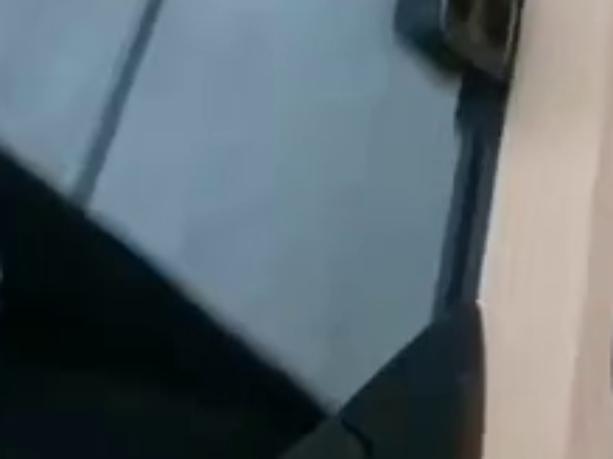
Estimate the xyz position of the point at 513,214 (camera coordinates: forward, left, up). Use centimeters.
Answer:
(34.1, -8.0, 0.6)

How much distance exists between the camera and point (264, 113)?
1813mm

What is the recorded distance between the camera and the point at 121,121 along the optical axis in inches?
84.81

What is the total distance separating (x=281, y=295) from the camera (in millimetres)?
1567

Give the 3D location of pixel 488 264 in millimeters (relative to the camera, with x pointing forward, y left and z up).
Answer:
(340, -70, -13)

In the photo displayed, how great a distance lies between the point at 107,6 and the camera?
7.993ft

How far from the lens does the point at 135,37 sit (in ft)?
7.454

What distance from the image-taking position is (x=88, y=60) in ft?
7.816

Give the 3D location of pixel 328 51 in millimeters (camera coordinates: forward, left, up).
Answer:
(1759, -50, 347)

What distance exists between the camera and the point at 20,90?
8.379 feet

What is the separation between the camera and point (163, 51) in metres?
2.169

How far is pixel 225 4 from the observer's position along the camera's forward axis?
2.088m
